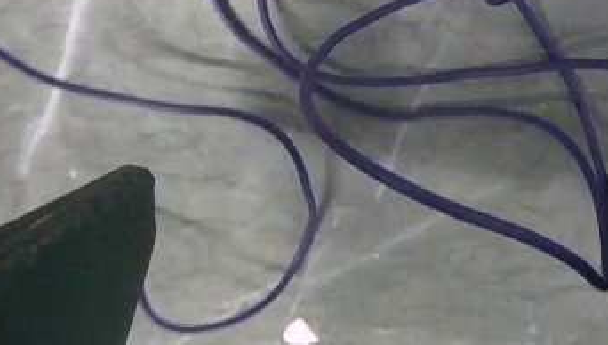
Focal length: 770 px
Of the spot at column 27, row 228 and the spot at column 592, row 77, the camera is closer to the spot at column 27, row 228.
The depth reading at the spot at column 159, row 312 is 21.6 cm.
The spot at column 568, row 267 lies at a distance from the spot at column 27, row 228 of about 10.8 cm.
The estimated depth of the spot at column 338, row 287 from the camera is 18.9 cm.
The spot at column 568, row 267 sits 16.4 cm from the camera.
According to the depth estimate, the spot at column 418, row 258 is 17.7 cm from the camera.
